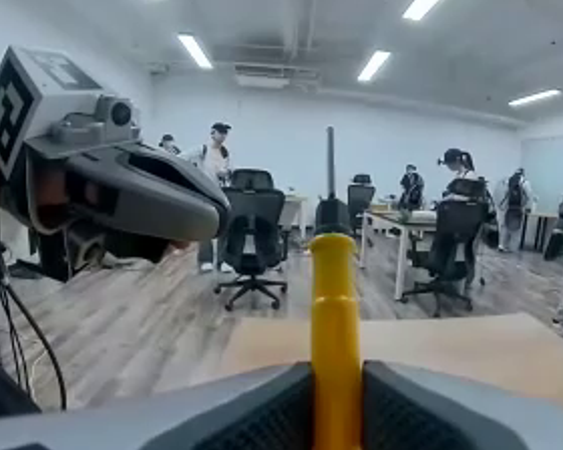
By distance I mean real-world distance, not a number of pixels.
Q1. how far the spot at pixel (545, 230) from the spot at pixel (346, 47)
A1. About 16.7 ft apart.

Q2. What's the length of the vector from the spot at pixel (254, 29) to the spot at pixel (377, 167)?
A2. Somewhere around 10.7 ft.

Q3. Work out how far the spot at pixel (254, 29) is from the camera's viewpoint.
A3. I'd say 14.1 ft.

